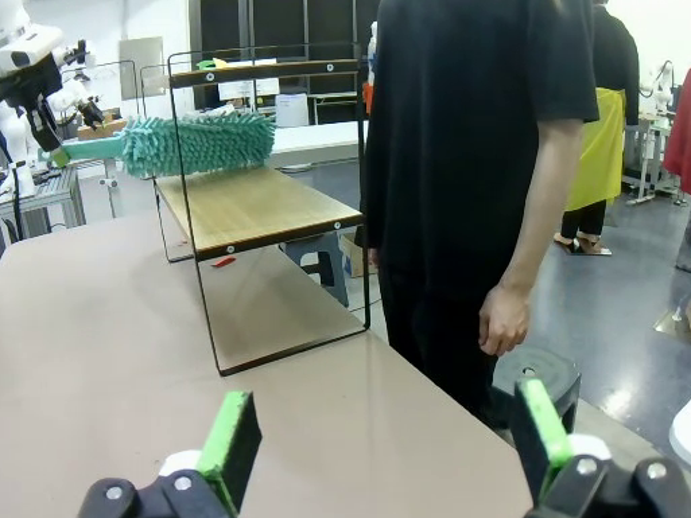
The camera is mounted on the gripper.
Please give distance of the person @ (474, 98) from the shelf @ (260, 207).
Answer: Close to 12.8 inches.
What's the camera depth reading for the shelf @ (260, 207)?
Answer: Estimated at 24.6 inches.
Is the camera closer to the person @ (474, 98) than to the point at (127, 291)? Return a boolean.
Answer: True
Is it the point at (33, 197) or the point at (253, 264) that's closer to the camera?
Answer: The point at (253, 264), it seems.
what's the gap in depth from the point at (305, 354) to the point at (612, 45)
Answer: About 66.7 inches.
